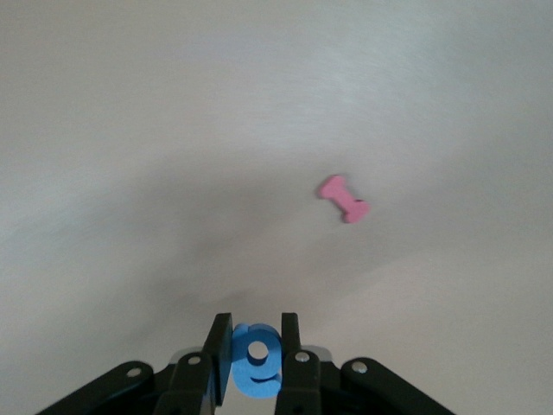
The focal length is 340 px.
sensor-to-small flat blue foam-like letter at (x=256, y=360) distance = 150mm.
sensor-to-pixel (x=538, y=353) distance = 239mm.
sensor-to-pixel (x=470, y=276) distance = 228mm.
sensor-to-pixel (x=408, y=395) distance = 95mm.
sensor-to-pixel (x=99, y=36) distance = 196mm.
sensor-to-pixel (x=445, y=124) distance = 208mm.
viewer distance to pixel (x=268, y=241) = 222mm.
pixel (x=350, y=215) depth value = 211mm.
